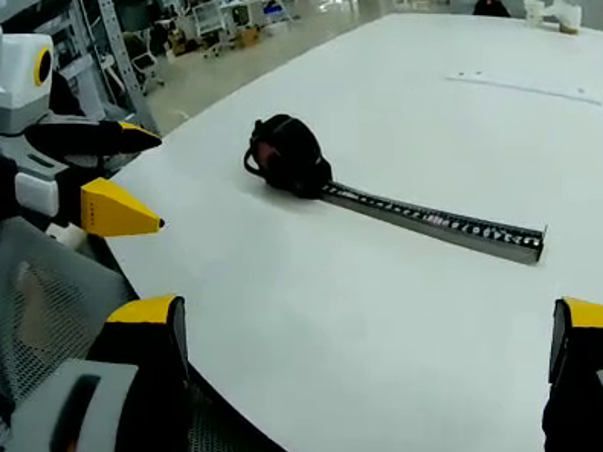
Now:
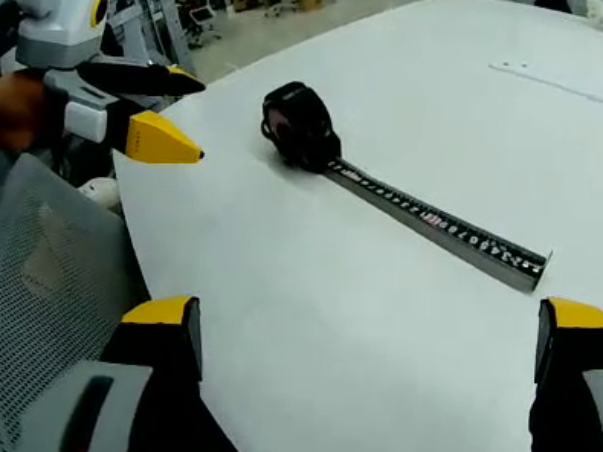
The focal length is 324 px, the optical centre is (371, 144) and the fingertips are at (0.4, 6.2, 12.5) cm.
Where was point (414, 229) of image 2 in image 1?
[418, 232]
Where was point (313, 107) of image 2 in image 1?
[302, 136]
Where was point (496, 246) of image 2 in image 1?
[497, 231]
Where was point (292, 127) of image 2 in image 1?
[283, 157]
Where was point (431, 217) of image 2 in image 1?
[433, 219]
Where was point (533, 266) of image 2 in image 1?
[534, 240]
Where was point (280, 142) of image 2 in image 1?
[269, 175]
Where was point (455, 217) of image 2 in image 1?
[455, 214]
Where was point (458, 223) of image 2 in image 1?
[459, 219]
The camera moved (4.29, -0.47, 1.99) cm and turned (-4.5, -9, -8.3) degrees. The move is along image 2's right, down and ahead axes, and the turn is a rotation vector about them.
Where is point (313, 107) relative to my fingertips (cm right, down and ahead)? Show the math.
Same point in image 1: (302, 136)
Lens distortion: small
Corrected for the turn = (302, 136) rotated by (4.5, 9, 8.3) degrees = (357, 105)
Parallax in x = 357 − 313 = 44 px
Pixels from centre = 357 − 371 = -14 px
Depth = (focal length × move right − pixels from centre × move ahead) / parallax = (324 × 4.29 − (-14) × 1.99) / 44 = (1389.96 − (-27.86)) / 44 = 1417.82 / 44 = 32.2 cm
Right of the camera = (x − centre x) × depth / focal length = (313 − 371) × 32.2 / 324 = -5.8 cm
Down from the camera = (y − centre y) × depth / focal length = (107 − 144) × 32.2 / 324 = -3.7 cm
From the fingertips = (right, down, depth) − fingertips = (-5.8, -3.7, 32.2) − (0.4, 6.2, 12.5) = (-6.2, -9.9, 19.7) cm
Is that point where the fingertips would close? no
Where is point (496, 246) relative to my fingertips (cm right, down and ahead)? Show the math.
Same point in image 1: (497, 231)
Lens distortion: large, but it has little effect on this depth
Corrected for the turn = (497, 231) rotated by (4.5, 9, 8.3) degrees = (543, 231)
Parallax in x = 543 − 496 = 47 px
Pixels from centre = 543 − 371 = 172 px
Depth = (focal length × move right − pixels from centre × move ahead) / parallax = (324 × 4.29 − 172 × 1.99) / 47 = (1389.96 − 342.28) / 47 = 1047.68 / 47 = 22.3 cm
Right of the camera ≈ 9.4 cm
Down from the camera ≈ 7.7 cm
From the fingertips = (right, down, depth) − fingertips = (9.4, 7.7, 22.3) − (0.4, 6.2, 12.5) = (9.0, 1.5, 9.8) cm
Is that point where the fingertips would close? no
